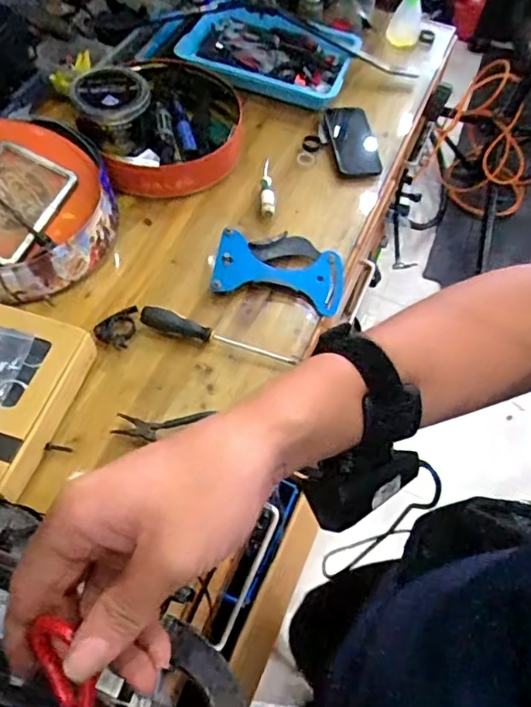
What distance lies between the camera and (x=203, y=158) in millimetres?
919

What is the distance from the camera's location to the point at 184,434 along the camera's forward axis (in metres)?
0.251

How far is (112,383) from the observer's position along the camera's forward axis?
0.735 m

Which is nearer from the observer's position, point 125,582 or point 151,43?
point 125,582

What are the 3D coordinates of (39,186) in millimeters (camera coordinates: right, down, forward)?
(-329, -243, 810)

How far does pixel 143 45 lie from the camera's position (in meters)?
1.068

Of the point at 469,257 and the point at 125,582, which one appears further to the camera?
the point at 469,257

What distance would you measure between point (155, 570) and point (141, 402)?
514 mm

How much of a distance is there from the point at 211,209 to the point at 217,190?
0.042m

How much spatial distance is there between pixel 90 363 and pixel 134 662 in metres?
0.533

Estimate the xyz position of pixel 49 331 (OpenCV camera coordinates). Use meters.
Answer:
(-0.274, -0.028, 0.707)

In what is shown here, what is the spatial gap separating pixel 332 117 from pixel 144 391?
0.601 meters

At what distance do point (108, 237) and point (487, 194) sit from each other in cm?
184.7

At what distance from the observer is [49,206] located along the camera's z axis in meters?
0.798

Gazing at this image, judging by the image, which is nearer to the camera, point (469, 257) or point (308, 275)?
point (308, 275)

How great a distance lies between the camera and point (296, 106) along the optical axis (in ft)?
3.505

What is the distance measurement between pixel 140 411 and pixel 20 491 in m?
0.168

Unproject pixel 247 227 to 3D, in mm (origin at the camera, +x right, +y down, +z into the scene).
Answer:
(-30, -205, 907)

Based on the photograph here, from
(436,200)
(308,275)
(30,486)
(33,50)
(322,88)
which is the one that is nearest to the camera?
(30,486)

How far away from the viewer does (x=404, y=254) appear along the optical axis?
74.38 inches

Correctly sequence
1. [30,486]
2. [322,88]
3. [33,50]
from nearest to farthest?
[30,486], [33,50], [322,88]

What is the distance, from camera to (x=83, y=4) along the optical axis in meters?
1.073

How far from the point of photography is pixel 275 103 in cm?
106.1
